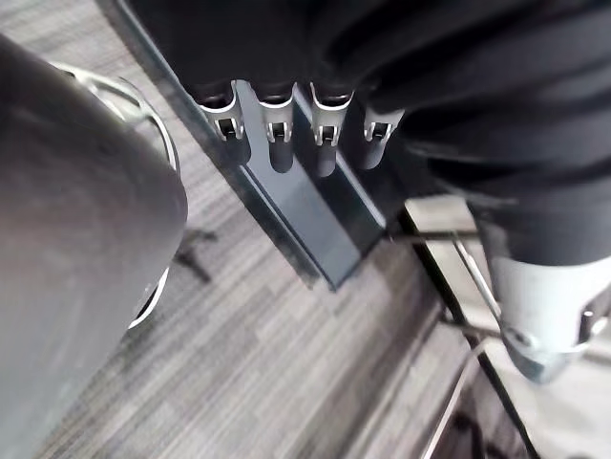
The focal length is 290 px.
- further back: the spot at (408, 214) or the spot at (185, 403): spot at (408, 214)
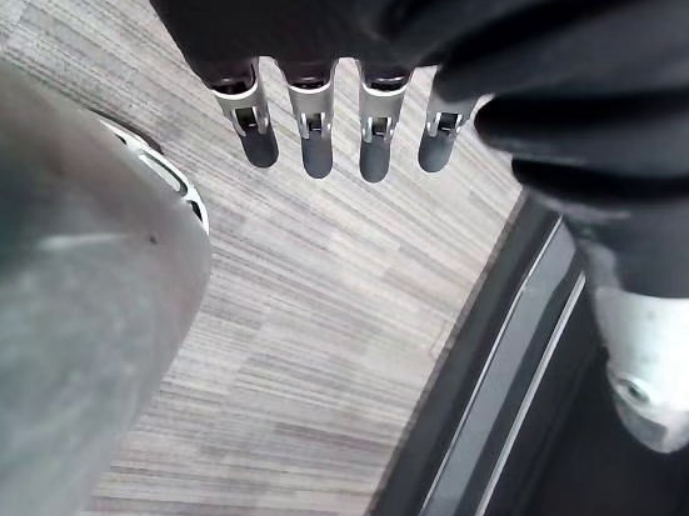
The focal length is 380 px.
- further back: the spot at (389, 382) or the spot at (660, 277): spot at (389, 382)
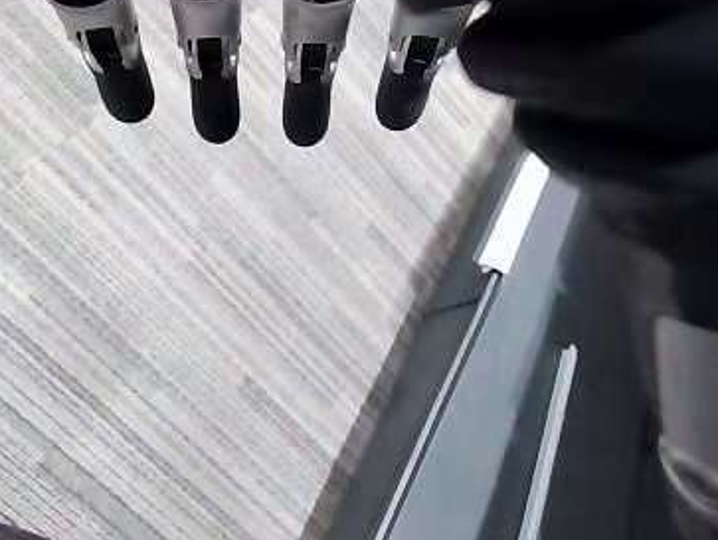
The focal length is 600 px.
- further back: the spot at (711, 493) or the spot at (380, 337): spot at (380, 337)
